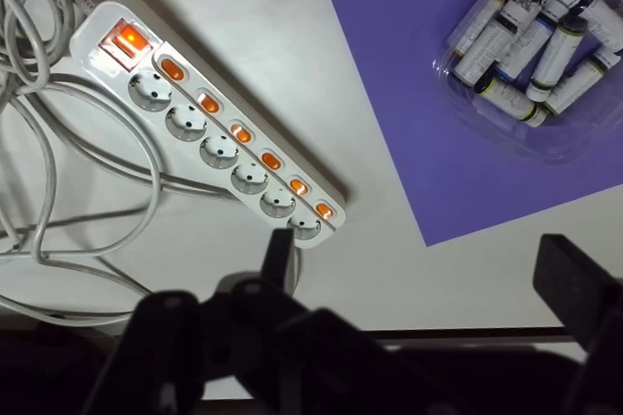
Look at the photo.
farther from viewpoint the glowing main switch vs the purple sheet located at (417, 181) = the purple sheet
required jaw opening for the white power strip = 8.2 cm
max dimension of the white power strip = 31.7 cm
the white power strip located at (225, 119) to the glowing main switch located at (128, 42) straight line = 10.5 cm
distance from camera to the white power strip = 43.9 cm
